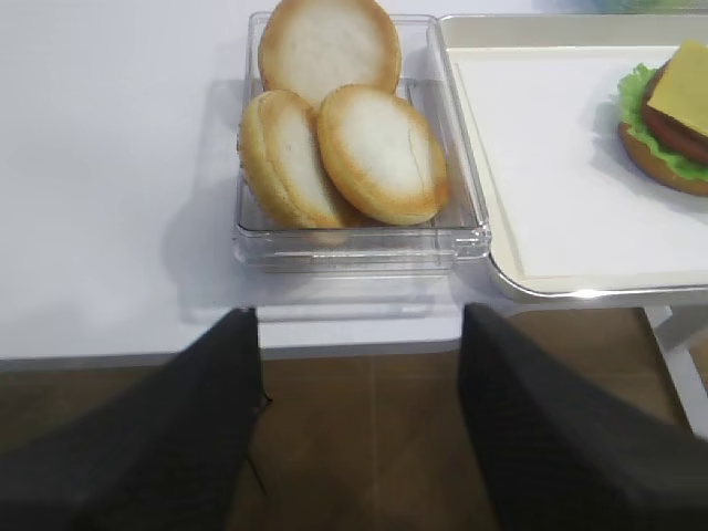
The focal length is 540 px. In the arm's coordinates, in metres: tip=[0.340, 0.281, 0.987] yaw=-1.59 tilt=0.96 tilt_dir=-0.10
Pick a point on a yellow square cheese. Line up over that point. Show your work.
Yellow square cheese: pixel (679, 96)
Where the gripper would land: (314, 490)
Error right in the image ≈ 0.229 m
Error up in the image ≈ 0.231 m
Image right, in the arm's axes = (cos(yaw), sin(yaw)) = (cos(-1.59), sin(-1.59)) = (-0.019, -1.000)
Image up, in the arm's axes = (-sin(yaw), cos(yaw)) = (1.000, -0.019)
Move = error right · image right + error up · image up = 0.229 · (-0.019, -1.000) + 0.231 · (1.000, -0.019) = (0.227, -0.233) m
New position = tip + move = (0.340, 0.281) + (0.227, -0.233) = (0.567, 0.048) m
Distance to move = √(0.227² + (-0.233)²) = 0.325 m
Lined up to begin with (within 0.02 m)? 0.325 ≥ 0.02, so no
